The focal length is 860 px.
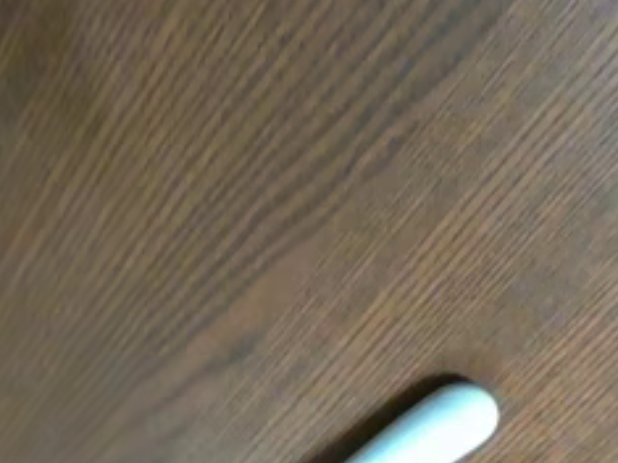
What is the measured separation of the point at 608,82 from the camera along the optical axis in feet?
0.686

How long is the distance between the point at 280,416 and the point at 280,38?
0.112 metres

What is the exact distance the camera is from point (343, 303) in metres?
0.238

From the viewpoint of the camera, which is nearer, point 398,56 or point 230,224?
point 398,56

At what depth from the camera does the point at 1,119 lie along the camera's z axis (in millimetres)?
222

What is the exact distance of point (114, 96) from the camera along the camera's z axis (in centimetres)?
21.8

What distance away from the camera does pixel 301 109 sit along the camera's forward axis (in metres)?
0.216

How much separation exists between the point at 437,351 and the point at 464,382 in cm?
1.3

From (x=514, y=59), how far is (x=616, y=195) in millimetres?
46

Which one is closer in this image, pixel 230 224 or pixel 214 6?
pixel 214 6

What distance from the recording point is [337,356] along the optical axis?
0.803 ft

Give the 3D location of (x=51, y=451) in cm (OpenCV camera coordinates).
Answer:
(-8.1, 6.9, 26.6)

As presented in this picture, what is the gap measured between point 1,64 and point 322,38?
8.1 centimetres

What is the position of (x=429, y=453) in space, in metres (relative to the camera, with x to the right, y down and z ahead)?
(0.035, 0.065, 0.247)

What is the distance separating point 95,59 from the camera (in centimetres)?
21.5

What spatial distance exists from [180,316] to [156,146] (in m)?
0.051

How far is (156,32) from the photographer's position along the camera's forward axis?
21.1 centimetres

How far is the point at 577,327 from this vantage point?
0.776ft

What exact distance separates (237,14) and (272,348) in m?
0.093

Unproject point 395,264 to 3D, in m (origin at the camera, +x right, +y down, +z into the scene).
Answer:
(0.024, 0.009, 0.232)

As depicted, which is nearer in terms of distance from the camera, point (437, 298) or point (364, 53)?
point (364, 53)
